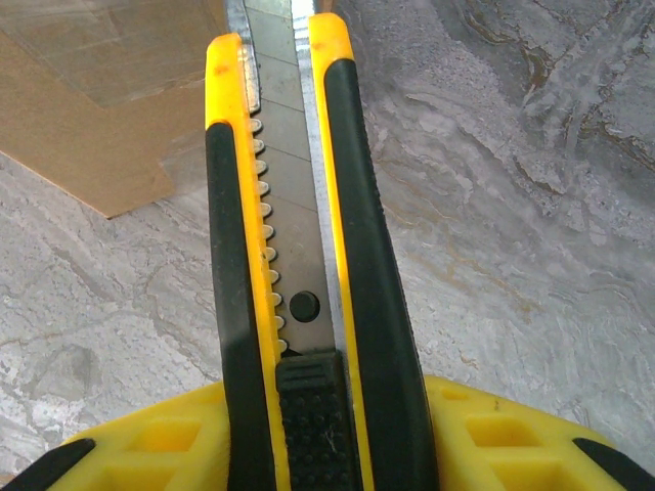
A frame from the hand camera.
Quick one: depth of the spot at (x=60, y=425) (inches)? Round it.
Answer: 8
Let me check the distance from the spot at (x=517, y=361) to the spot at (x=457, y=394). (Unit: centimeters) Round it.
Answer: 18
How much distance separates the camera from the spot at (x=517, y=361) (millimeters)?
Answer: 235
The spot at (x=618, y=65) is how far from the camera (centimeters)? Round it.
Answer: 28
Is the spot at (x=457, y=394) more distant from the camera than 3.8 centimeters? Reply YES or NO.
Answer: YES
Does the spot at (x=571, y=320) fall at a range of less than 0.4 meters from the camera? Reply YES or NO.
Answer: YES
